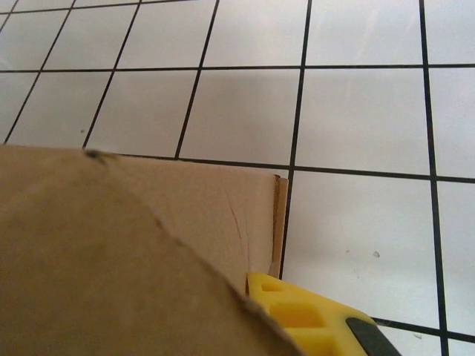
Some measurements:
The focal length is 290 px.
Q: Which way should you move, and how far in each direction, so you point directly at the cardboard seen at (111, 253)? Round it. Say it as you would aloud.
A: left: two centimetres, up: four centimetres
